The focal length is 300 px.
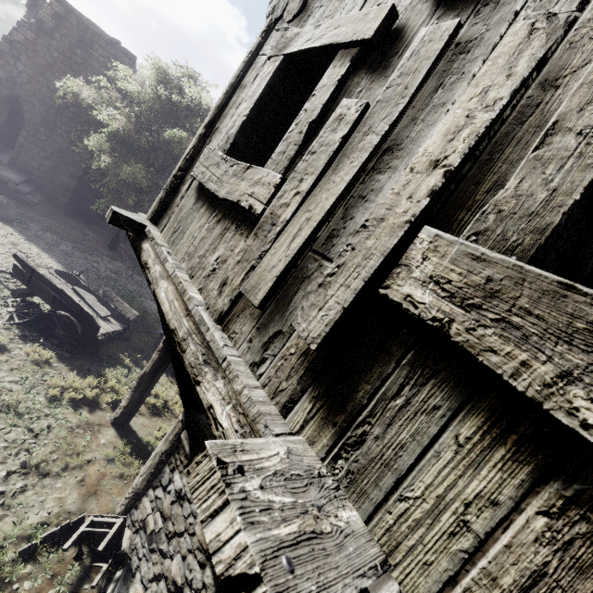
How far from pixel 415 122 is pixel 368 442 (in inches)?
55.7

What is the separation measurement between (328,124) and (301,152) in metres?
0.24

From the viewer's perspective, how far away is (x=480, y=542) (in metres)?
0.78

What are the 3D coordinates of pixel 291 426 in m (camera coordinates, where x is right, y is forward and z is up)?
(-0.02, 1.25, -0.55)

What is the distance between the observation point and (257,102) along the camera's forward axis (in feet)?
8.07

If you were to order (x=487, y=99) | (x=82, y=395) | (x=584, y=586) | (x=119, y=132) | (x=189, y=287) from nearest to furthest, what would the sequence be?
1. (x=584, y=586)
2. (x=487, y=99)
3. (x=189, y=287)
4. (x=82, y=395)
5. (x=119, y=132)

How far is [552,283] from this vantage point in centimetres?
79

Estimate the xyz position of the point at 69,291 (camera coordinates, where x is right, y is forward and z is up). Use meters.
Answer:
(-7.34, 9.60, 0.17)

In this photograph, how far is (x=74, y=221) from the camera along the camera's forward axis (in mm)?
18938

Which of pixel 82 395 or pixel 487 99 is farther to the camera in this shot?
pixel 82 395

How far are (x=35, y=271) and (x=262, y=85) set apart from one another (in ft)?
30.4

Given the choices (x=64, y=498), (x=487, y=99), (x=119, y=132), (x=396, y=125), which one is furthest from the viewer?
(x=119, y=132)

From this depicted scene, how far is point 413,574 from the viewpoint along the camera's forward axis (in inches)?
33.4

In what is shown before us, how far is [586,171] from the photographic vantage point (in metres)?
0.88

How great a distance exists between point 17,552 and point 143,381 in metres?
3.20

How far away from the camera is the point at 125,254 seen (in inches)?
778

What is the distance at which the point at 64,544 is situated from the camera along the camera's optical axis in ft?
15.1

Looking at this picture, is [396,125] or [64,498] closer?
[396,125]

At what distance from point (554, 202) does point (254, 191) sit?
1548mm

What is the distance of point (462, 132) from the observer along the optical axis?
116 centimetres

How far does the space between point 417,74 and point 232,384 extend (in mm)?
1745

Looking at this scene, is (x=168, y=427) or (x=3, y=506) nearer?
(x=3, y=506)

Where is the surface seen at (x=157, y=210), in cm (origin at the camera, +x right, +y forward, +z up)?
(-144, 308, 89)
